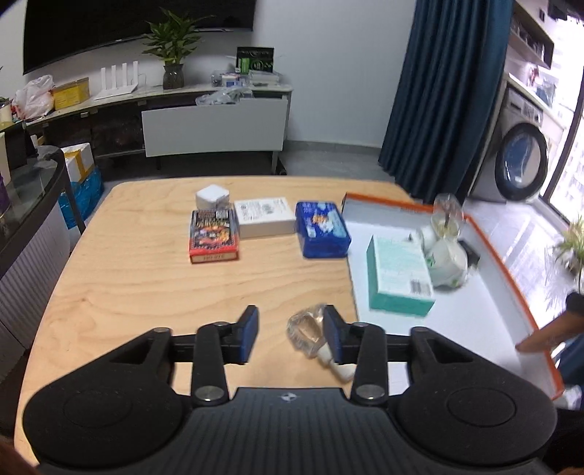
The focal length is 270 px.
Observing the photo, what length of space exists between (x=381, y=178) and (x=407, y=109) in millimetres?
455

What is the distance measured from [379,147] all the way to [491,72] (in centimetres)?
106.6

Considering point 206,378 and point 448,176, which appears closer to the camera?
point 206,378

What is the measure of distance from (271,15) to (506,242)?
5.954 feet

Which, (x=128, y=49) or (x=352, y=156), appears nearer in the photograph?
(x=128, y=49)

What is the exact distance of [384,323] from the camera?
0.271 meters

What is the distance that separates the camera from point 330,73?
1.339m

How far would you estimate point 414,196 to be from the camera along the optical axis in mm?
1360

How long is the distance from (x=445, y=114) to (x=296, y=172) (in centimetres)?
84.3

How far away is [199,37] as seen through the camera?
36.33 inches

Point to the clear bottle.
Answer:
(306, 334)

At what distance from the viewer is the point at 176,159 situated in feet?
4.536

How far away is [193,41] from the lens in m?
0.925

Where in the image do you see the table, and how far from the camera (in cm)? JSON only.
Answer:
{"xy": [146, 292], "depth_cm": 26.8}

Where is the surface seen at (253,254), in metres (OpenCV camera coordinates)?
(-0.046, 0.006, 0.337)

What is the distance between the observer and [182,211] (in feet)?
1.283

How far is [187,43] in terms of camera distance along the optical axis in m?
0.914

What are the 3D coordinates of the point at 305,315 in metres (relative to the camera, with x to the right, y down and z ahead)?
(0.013, 0.061, 0.248)

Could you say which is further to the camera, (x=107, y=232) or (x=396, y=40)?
(x=396, y=40)
